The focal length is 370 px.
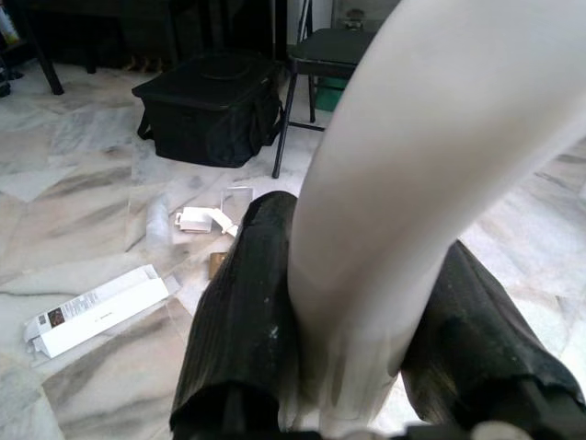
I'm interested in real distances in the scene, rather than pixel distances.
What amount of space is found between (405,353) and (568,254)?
120.0 centimetres

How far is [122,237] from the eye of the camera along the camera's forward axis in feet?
3.29

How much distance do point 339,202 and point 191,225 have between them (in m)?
0.99

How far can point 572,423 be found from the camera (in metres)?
0.06

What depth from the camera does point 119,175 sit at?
3.911ft

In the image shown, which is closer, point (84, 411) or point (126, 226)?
point (84, 411)

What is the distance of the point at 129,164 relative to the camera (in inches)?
48.71

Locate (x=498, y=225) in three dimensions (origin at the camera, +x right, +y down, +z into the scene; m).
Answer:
(0.608, 0.017, 1.081)

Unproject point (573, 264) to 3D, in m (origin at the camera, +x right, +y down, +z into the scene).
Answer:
(0.756, 0.120, 0.983)

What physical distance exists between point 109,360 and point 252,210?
2.699 feet

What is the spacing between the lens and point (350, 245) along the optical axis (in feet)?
0.23

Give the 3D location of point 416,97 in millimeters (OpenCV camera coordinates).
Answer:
(21, -21, 61)

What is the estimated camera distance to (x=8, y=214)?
3.450 ft

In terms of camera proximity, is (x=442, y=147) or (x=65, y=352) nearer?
(x=442, y=147)

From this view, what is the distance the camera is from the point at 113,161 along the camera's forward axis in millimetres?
1248

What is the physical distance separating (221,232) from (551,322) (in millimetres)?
847

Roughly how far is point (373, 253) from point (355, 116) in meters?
0.03

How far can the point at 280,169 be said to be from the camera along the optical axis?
4.066 ft

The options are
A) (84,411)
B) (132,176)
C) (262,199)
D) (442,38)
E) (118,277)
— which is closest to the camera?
(442,38)

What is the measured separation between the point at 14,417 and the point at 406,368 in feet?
2.94

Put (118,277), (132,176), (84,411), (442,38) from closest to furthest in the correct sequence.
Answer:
(442,38) < (84,411) < (118,277) < (132,176)

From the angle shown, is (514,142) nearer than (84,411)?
Yes

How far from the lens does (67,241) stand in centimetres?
98.3
